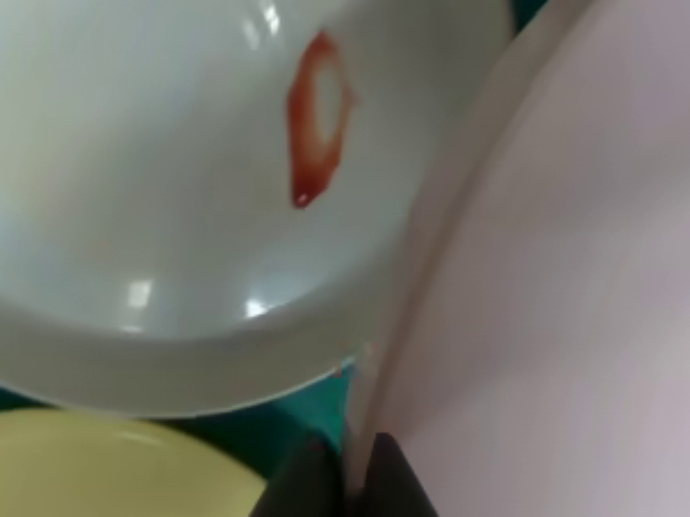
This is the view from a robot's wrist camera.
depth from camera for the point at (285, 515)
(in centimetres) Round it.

7cm

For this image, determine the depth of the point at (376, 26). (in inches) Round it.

7in

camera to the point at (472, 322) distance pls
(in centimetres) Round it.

9cm

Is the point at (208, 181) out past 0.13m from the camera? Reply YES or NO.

YES

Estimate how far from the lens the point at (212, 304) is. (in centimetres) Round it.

22cm

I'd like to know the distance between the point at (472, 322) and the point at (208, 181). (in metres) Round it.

0.13m

